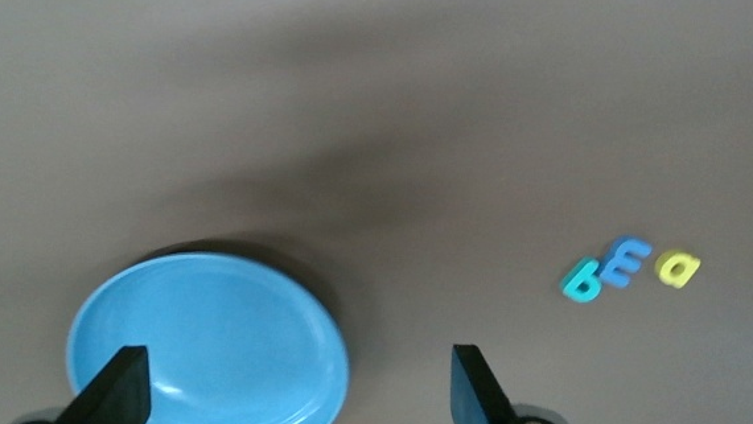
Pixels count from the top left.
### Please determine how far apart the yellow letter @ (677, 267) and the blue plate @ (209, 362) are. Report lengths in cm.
35.3

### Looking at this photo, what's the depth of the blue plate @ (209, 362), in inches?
15.2

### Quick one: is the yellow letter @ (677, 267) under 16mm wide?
No.

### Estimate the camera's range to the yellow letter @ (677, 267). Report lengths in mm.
371

